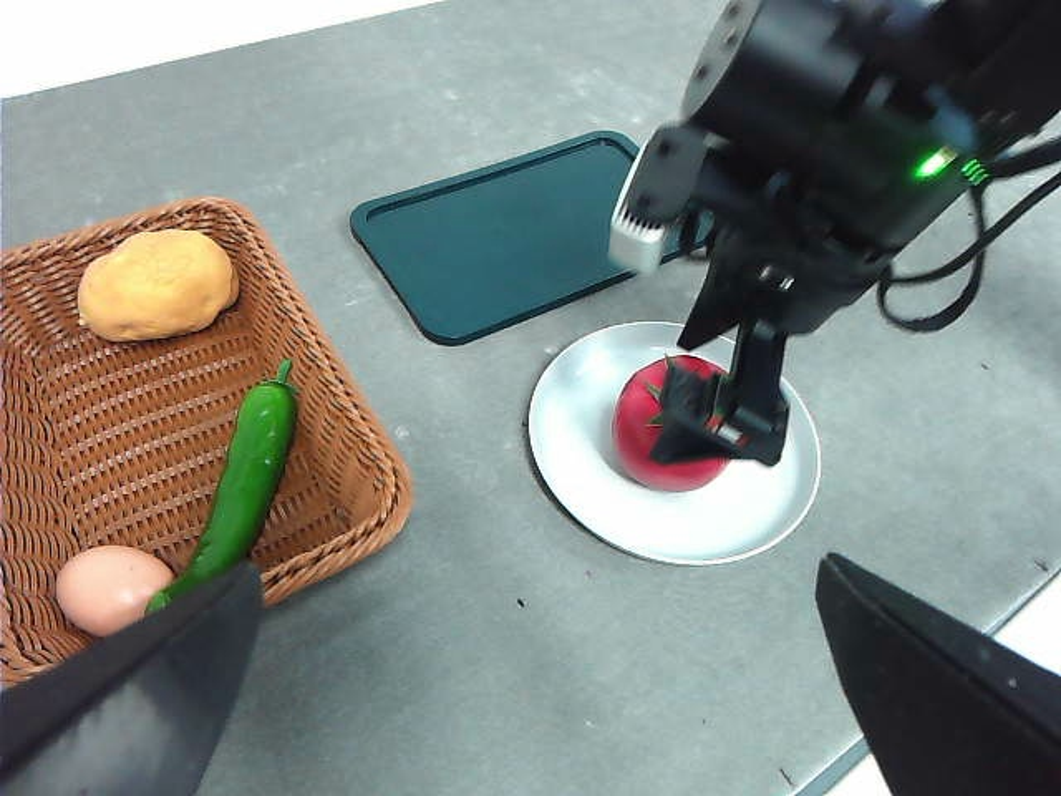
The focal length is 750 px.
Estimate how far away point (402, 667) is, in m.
0.396
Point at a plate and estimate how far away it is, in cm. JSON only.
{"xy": [755, 516], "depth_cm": 46.1}
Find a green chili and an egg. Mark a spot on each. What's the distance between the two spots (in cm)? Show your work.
Green chili: at (246, 473), depth ≈ 41.3 cm
Egg: at (108, 584), depth ≈ 36.1 cm
Gap across the image ≈ 6.6 cm
Depth gap = 41.3 − 36.1 = 5.2 cm
Distance = √(gap across the image² + depth gap²) = √(6.6² + 5.2²) = 8.4 cm
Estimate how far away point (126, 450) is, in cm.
45.2
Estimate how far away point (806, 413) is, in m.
0.503
